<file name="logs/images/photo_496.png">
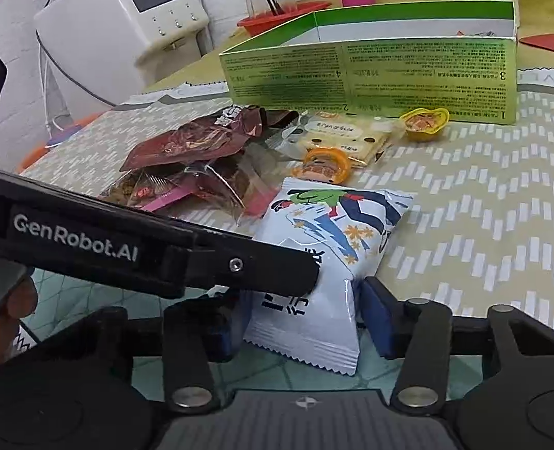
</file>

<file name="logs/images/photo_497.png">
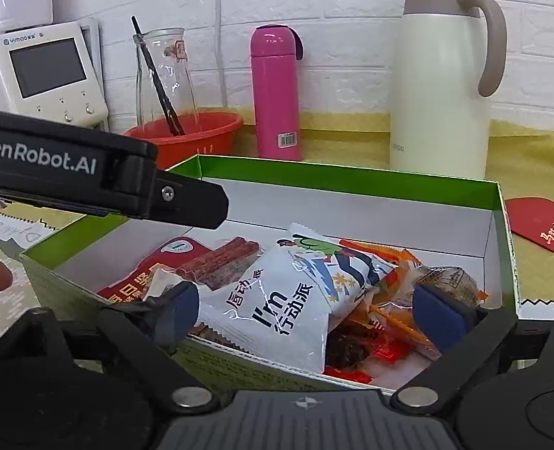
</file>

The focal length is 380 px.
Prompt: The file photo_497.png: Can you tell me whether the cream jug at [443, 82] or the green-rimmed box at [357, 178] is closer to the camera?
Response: The green-rimmed box.

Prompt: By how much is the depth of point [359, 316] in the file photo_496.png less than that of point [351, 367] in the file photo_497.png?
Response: 47 millimeters.

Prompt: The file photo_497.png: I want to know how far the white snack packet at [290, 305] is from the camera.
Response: 197 millimeters.

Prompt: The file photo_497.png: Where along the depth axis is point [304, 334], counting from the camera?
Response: 185 millimeters.

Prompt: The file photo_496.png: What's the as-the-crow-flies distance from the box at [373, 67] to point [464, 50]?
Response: 76 millimeters.

